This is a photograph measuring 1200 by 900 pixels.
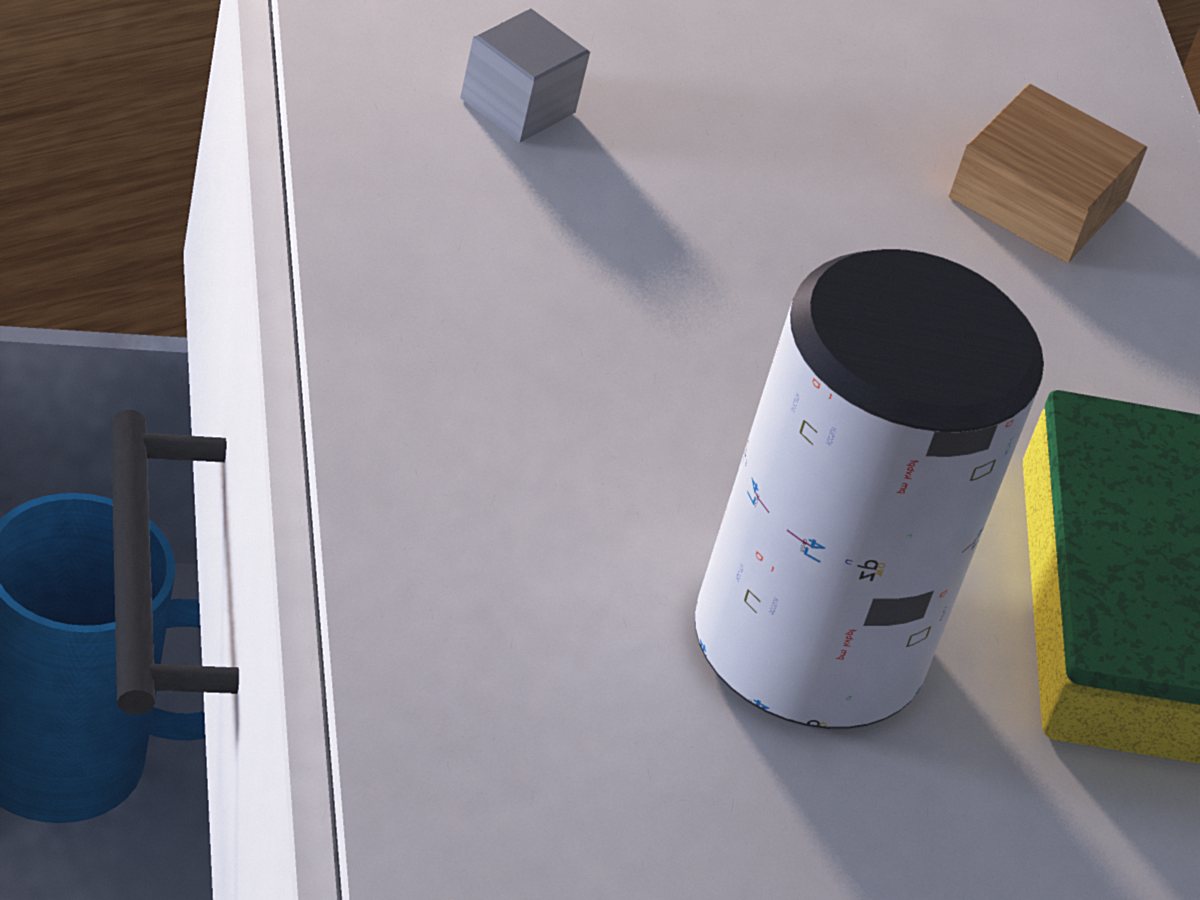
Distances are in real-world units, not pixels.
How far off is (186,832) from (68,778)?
0.052 meters

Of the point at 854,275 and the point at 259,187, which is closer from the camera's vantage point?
the point at 854,275

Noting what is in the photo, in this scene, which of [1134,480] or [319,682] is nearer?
[319,682]

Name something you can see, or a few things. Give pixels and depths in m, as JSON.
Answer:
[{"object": "can", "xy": [865, 485], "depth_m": 0.859}, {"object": "mug", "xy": [73, 667], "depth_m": 1.180}]

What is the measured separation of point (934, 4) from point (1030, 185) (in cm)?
12.0

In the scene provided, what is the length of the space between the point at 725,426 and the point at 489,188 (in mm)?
117

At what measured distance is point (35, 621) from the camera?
116.7cm

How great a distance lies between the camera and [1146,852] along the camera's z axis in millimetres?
918

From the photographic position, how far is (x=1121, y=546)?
95.7cm

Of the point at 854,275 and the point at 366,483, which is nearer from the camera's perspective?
the point at 854,275

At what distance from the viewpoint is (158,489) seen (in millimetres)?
1311

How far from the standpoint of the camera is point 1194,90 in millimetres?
3312

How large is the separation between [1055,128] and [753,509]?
0.264 m

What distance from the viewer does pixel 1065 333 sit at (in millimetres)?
1066

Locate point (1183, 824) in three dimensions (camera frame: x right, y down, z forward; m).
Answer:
(0.158, 0.101, 0.928)

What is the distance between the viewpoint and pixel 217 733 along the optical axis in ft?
3.446

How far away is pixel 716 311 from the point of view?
104.1cm

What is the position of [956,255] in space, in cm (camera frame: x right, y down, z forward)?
(11.3, -6.1, 108.3)
